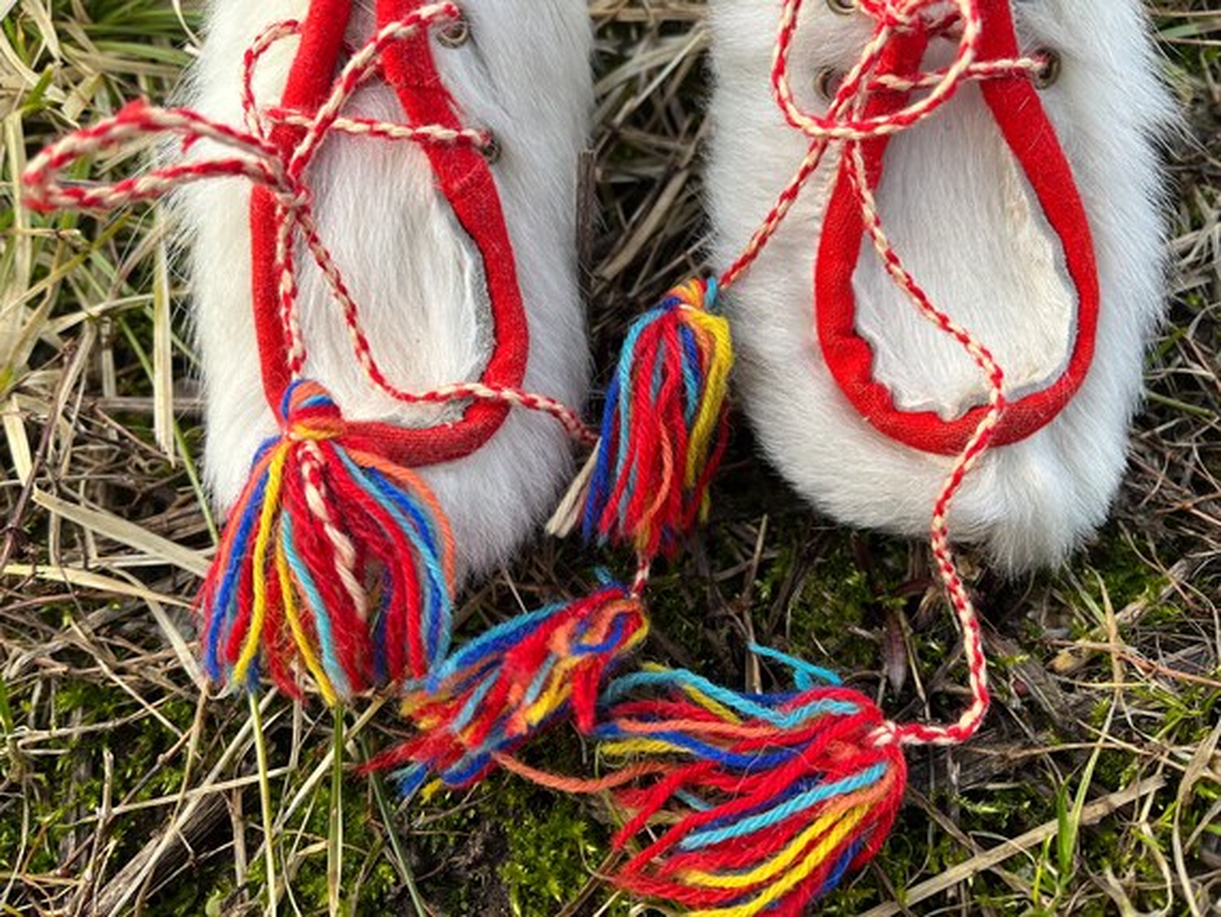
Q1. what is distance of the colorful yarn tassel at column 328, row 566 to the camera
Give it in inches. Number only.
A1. 18

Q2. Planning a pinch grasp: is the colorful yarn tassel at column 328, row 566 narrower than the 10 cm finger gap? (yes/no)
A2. Yes.

